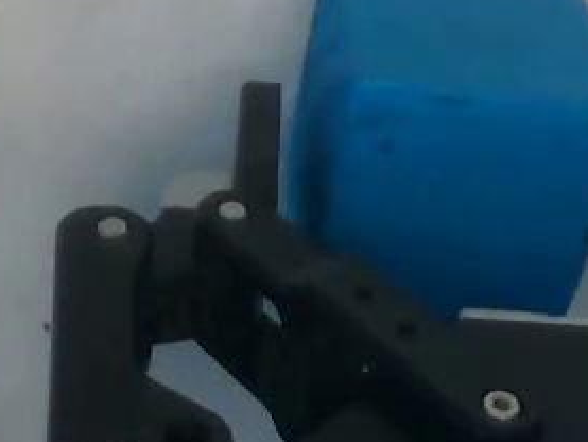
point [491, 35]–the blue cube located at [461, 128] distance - 0.025 meters
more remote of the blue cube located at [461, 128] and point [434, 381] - The blue cube located at [461, 128]
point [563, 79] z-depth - 0.216 meters
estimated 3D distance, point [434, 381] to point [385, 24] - 0.095 meters
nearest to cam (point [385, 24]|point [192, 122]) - Point [385, 24]
